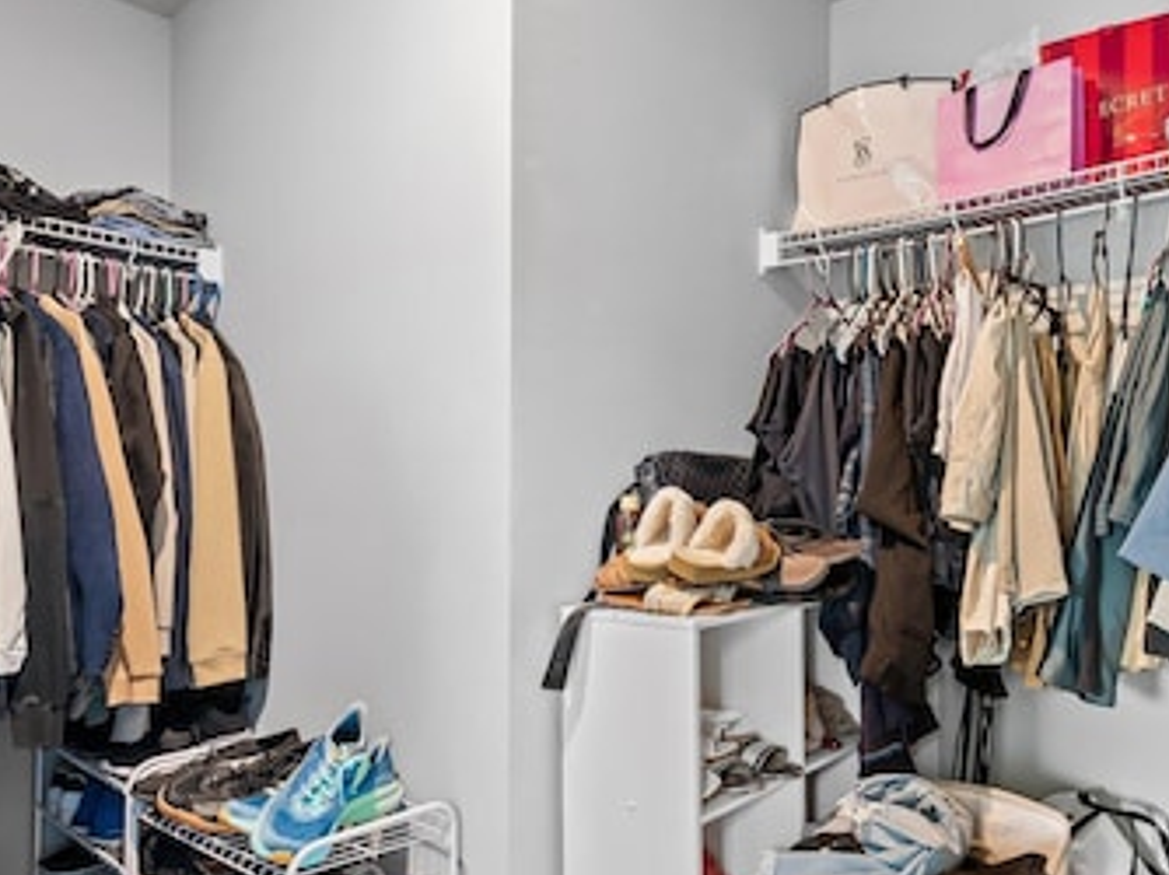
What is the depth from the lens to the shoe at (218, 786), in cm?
174.9
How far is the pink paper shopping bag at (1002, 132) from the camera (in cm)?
182.7
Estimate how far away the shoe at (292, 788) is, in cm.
166.8
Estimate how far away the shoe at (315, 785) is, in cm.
156.3
